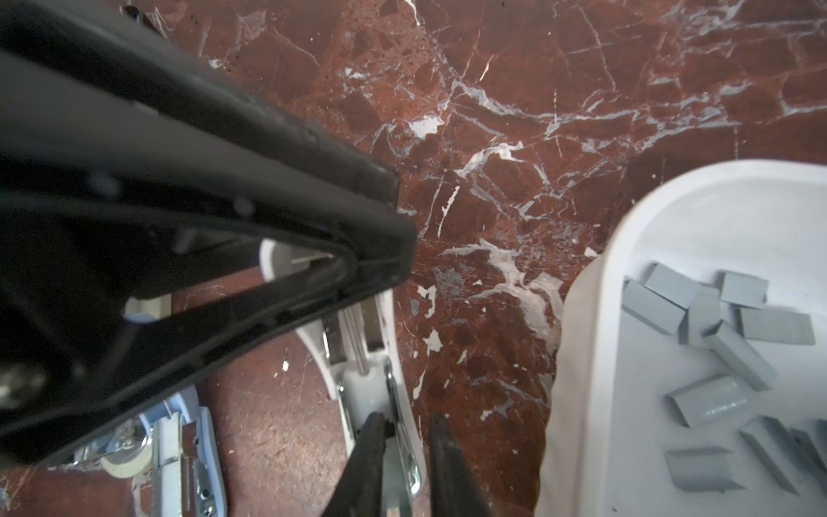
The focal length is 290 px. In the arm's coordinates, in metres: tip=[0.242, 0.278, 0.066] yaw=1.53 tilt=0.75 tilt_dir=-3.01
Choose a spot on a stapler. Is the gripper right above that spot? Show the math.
Stapler: pixel (358, 384)
Spot straight below the gripper: (400, 426)
Gap right in the picture ≈ -0.013 m
Gap up in the picture ≈ 0.013 m
Picture right, in the arm's axes = (cos(yaw), sin(yaw)) = (cos(1.53), sin(1.53)) = (0.041, 0.999)
Picture up, in the arm's axes = (-sin(yaw), cos(yaw)) = (-0.999, 0.041)
Move = gap right × picture right + gap up × picture up = -0.013 × (0.041, 0.999) + 0.013 × (-0.999, 0.041) = (-0.014, -0.012) m
Goal = tip + move = (0.242, 0.278) + (-0.014, -0.012) = (0.228, 0.266) m
Distance to move = √((-0.014)² + (-0.012)²) = 0.018 m
Lined up (within 0.02 m)? 0.018 < 0.02, so yes
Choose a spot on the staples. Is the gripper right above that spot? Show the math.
Staples: pixel (671, 287)
Spot straight below the gripper: (400, 426)
Gap right in the picture ≈ 0.121 m
Gap up in the picture ≈ 0.049 m
Picture right, in the arm's axes = (cos(yaw), sin(yaw)) = (cos(1.53), sin(1.53)) = (0.041, 0.999)
Picture up, in the arm's axes = (-sin(yaw), cos(yaw)) = (-0.999, 0.041)
Move = gap right × picture right + gap up × picture up = 0.121 × (0.041, 0.999) + 0.049 × (-0.999, 0.041) = (-0.044, 0.123) m
Goal = tip + move = (0.242, 0.278) + (-0.044, 0.123) = (0.198, 0.401) m
Distance to move = √((-0.044)² + 0.123²) = 0.131 m
Lined up (within 0.02 m)? 0.131 ≥ 0.02, so no
